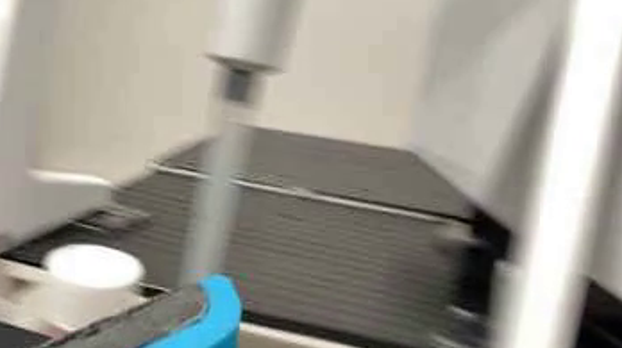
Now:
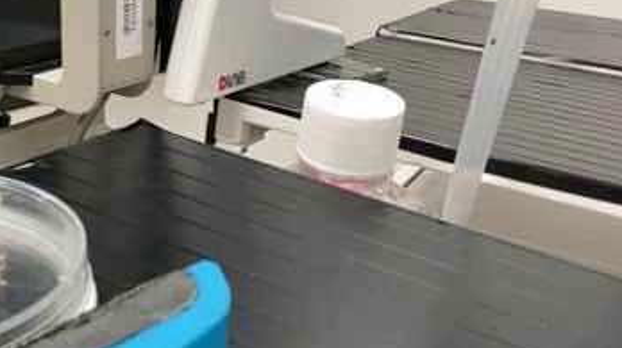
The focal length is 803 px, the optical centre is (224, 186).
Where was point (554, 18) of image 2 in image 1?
[309, 144]
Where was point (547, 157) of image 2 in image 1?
[269, 300]
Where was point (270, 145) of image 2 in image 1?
[36, 298]
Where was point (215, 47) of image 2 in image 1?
out of view
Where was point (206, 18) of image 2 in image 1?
out of view
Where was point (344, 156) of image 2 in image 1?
[89, 320]
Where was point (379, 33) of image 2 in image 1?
[150, 168]
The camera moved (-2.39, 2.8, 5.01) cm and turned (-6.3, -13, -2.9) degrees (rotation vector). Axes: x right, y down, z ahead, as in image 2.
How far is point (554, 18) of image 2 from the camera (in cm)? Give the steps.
In image 1: (309, 144)
Lens distortion: small
Without the rotation = (309, 144) rotated by (6.3, 13, 2.9) degrees = (508, 59)
Parallax in x = 508 - 554 = -46 px
Pixels from centre = 508 - 224 = 284 px
Depth = (focal length * move right - pixels from centre * move ahead) / parallax = (803 * (-2.39) - 284 * 5.01) / (-46) = (-1919.17 - 1422.84) / (-46) = -3342.01 / (-46) = 72.7 cm
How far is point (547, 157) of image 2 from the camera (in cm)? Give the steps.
In image 1: (269, 300)
Lens distortion: small
Without the rotation = (269, 300) rotated by (6.3, 13, 2.9) degrees = (452, 220)
Parallax in x = 452 - 547 = -95 px
Pixels from centre = 452 - 224 = 228 px
Depth = (focal length * move right - pixels from centre * move ahead) / parallax = (803 * (-2.39) - 228 * 5.01) / (-95) = (-1919.17 - 1142.28) / (-95) = -3061.45 / (-95) = 32.2 cm
